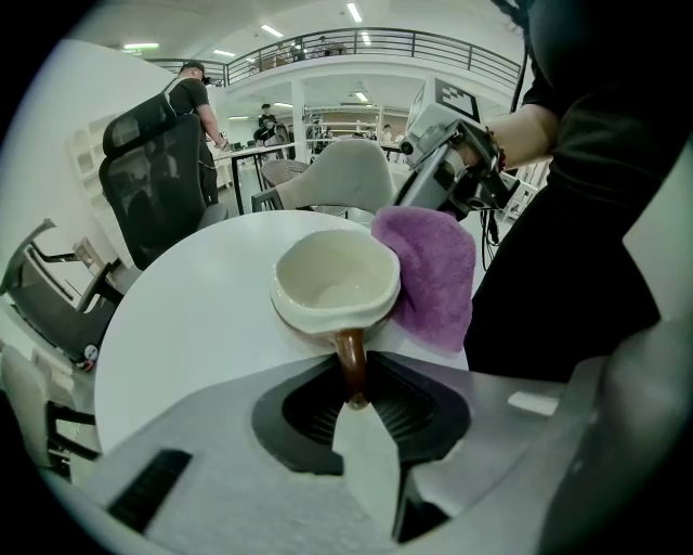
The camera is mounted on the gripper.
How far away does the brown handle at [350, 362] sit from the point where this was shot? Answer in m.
0.089 meters
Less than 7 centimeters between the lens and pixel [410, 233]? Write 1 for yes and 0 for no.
0
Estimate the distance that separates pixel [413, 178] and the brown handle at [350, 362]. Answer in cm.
19.9 centimeters
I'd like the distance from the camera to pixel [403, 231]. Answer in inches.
5.1 inches
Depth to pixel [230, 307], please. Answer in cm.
16.4 centimeters
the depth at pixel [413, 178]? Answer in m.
0.171 meters
